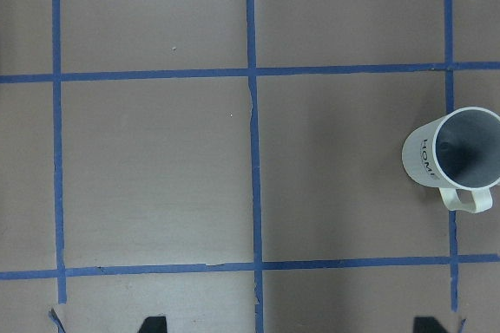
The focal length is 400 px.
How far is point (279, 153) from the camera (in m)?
0.490
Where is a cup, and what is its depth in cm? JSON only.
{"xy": [463, 150], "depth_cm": 47.9}
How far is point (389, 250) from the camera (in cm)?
49.0
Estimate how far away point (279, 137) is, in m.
0.490
